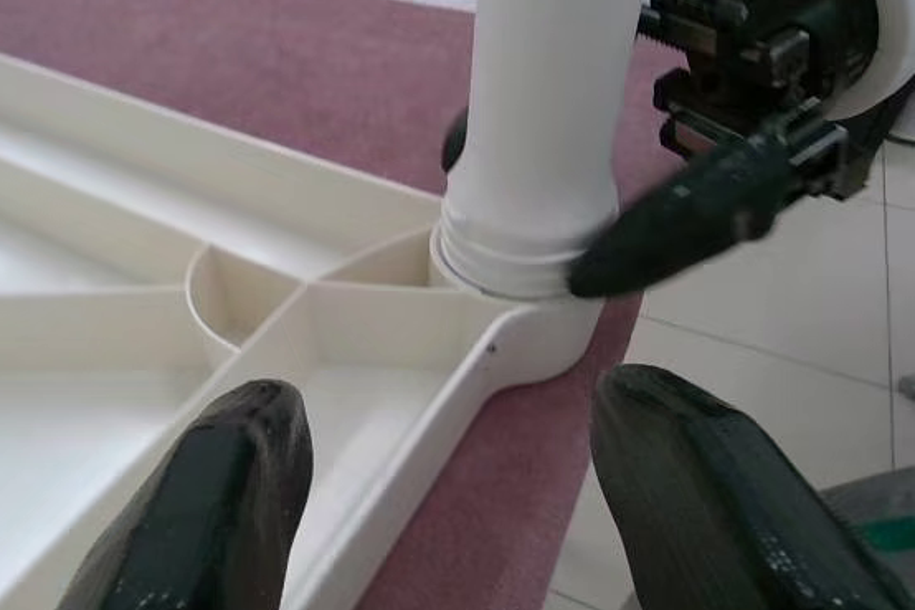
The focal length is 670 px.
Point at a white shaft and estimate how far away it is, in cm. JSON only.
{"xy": [530, 182], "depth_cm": 18.6}
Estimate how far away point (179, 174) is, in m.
0.295
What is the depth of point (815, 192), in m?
0.185
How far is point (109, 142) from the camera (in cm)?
31.0
